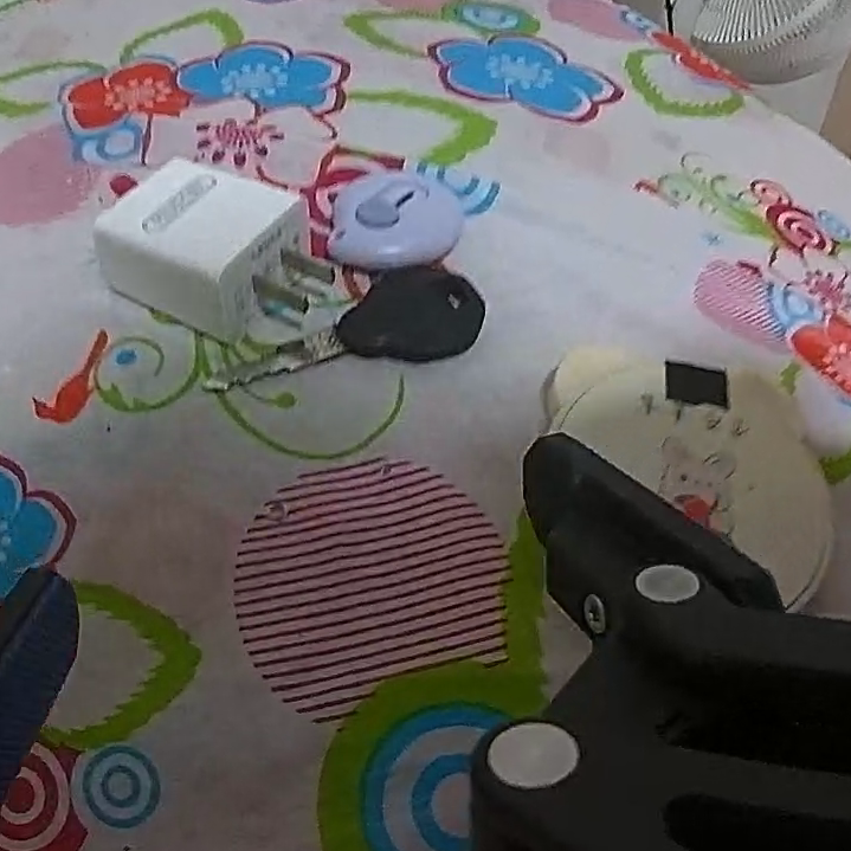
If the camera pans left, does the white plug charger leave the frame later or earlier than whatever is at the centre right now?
later
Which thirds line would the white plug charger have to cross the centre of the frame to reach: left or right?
right
